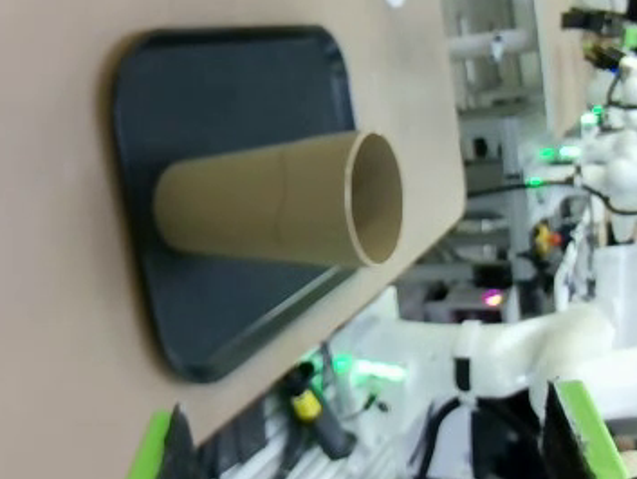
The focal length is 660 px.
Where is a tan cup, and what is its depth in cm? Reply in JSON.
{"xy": [316, 199], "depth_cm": 37.2}
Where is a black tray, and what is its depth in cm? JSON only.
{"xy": [197, 91], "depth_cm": 50.0}
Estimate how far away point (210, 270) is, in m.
0.502
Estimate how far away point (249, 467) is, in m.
0.761
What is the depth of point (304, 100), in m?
0.641
